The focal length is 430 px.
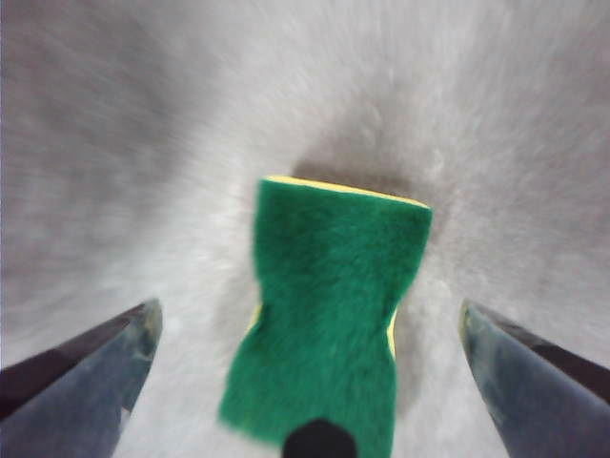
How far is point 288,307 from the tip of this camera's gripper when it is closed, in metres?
0.033

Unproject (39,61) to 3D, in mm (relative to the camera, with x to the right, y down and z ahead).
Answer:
(-135, -82, 213)

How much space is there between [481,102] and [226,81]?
0.381ft

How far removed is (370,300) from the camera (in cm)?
16.1

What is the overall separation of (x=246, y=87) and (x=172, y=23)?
4.9cm

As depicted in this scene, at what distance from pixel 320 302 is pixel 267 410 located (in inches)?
1.83

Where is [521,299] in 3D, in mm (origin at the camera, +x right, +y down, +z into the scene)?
(89, 30, 184)

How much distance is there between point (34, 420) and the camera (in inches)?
3.07

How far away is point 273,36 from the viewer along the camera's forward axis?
20.1cm

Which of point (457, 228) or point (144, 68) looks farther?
point (144, 68)

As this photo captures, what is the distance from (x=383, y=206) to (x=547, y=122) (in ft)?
0.278

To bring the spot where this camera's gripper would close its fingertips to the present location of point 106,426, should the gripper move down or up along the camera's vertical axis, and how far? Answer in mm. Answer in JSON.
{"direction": "down", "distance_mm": 21}

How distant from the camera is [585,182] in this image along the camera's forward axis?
181 millimetres

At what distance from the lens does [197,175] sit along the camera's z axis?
0.204 metres

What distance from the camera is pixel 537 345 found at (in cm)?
10.2

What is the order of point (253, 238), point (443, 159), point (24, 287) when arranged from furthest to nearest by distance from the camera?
point (24, 287) → point (443, 159) → point (253, 238)

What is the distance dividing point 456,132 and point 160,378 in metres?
0.177

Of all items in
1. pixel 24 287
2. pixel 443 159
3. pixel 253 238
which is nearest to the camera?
pixel 253 238

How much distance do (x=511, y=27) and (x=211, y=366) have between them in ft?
0.667

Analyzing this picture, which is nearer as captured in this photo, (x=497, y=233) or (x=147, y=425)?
(x=497, y=233)

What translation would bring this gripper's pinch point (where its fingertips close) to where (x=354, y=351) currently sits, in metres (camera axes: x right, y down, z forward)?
(0.016, 0.021, 0.028)

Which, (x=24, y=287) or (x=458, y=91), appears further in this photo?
(x=24, y=287)

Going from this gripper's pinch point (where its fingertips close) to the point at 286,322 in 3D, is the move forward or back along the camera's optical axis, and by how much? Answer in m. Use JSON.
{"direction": "forward", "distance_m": 0.032}

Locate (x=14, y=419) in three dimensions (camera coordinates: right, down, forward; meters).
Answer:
(-0.051, 0.033, 0.073)

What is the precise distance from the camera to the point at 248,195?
20.1 cm

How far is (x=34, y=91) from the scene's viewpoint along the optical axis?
8.40 inches

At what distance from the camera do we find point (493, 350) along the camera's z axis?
0.114 metres
